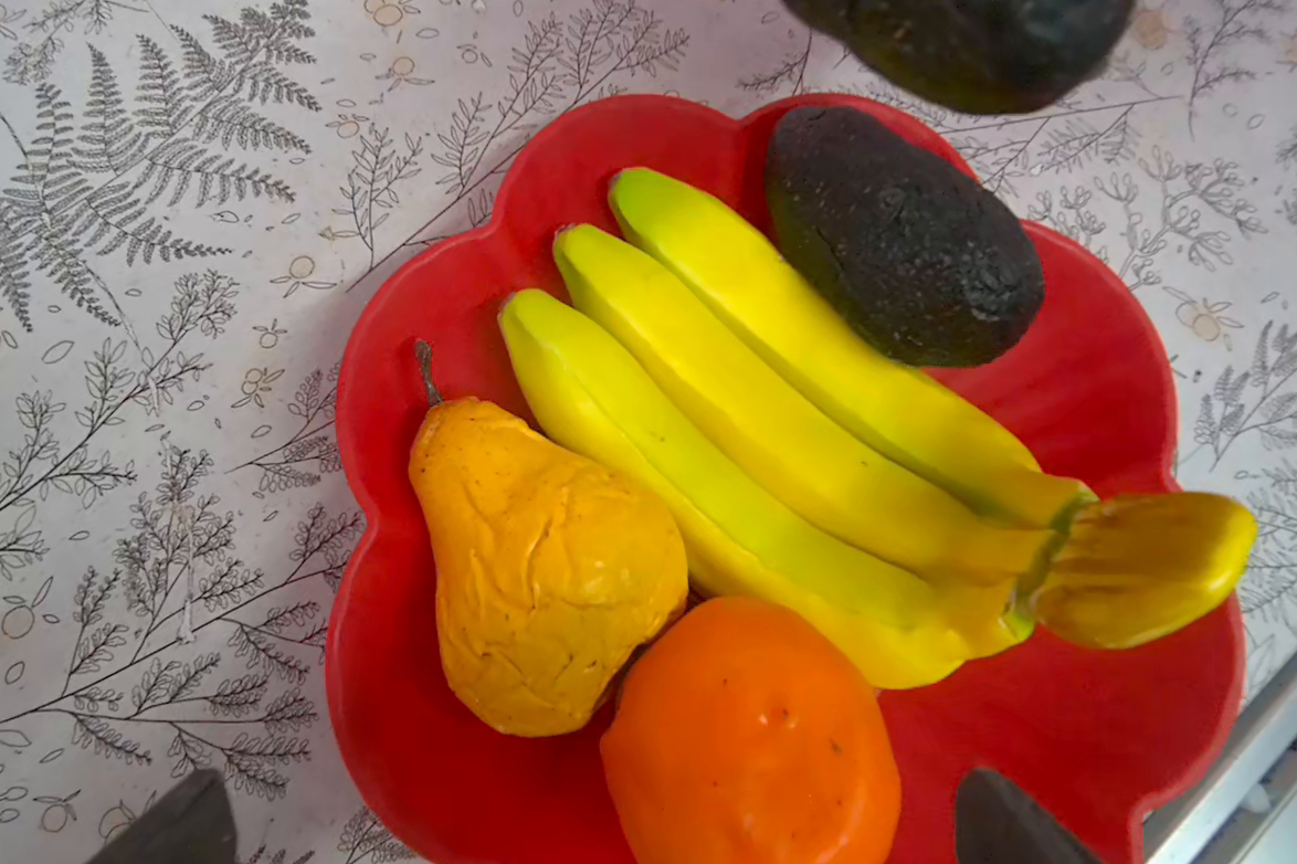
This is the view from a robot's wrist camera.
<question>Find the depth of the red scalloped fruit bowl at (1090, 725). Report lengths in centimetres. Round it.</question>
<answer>20 centimetres</answer>
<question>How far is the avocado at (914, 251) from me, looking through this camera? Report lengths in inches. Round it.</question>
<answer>8 inches</answer>
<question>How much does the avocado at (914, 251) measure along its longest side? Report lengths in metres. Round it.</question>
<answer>0.09 metres</answer>
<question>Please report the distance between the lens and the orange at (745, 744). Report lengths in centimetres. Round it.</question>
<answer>16 centimetres</answer>
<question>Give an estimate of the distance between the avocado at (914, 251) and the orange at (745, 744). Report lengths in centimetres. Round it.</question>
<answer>13 centimetres</answer>
